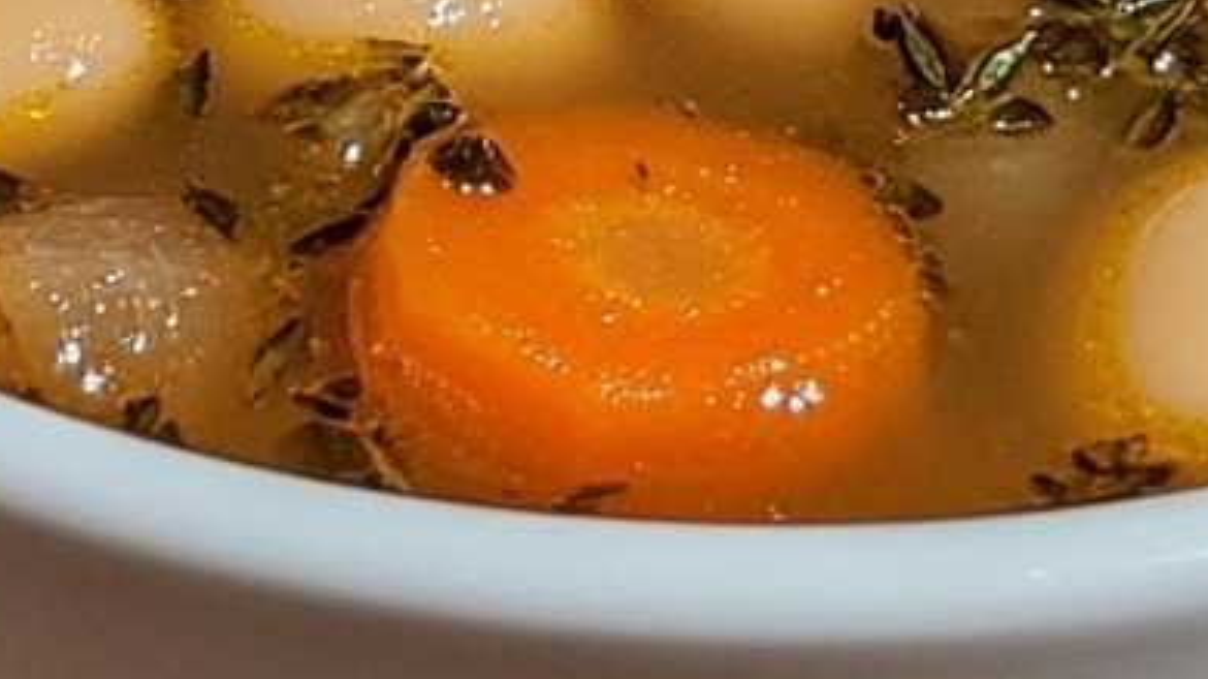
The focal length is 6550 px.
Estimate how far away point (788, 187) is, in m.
0.296
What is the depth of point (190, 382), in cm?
28.7
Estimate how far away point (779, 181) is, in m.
0.297
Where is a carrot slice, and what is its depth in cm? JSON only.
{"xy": [633, 317], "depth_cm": 28.4}
